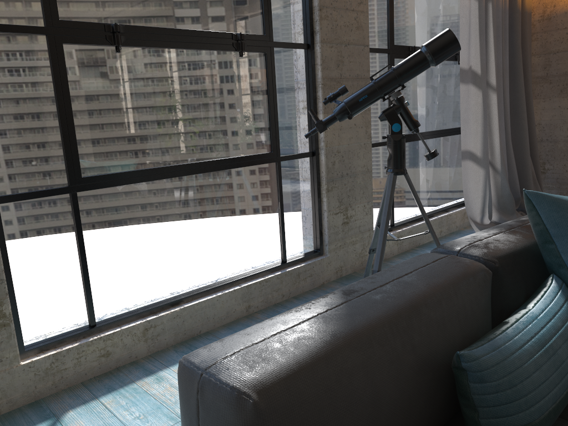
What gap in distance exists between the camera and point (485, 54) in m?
3.76

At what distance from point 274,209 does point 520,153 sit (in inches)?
99.8

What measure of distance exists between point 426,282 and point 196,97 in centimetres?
167

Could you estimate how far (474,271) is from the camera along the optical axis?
117 cm

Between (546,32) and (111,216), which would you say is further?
(546,32)

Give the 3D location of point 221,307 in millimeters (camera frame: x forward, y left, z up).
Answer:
(2552, 327, -491)

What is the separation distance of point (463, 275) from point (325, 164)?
189cm

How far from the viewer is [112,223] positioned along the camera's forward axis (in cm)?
218

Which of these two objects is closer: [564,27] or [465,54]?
[465,54]

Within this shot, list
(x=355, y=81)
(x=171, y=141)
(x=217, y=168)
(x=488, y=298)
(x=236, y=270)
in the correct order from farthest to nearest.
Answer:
(x=355, y=81) → (x=236, y=270) → (x=217, y=168) → (x=171, y=141) → (x=488, y=298)

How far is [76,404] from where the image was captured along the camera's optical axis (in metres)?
1.93

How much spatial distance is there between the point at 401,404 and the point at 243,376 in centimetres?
34

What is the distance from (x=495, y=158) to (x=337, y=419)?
3.61 metres

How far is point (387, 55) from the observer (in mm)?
3377

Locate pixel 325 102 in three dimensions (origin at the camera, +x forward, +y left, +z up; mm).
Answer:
(2487, -209, 557)

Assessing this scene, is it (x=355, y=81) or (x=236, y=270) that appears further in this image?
(x=355, y=81)

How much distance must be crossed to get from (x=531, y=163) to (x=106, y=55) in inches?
144

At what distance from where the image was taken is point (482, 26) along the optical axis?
12.2 feet

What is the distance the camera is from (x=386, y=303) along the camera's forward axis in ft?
3.25

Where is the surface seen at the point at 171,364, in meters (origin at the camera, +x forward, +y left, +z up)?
(2.20, 0.50, -0.68)

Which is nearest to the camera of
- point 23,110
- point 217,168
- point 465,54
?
point 23,110

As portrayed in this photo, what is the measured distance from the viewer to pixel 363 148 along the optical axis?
320 centimetres

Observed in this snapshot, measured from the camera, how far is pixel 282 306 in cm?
277
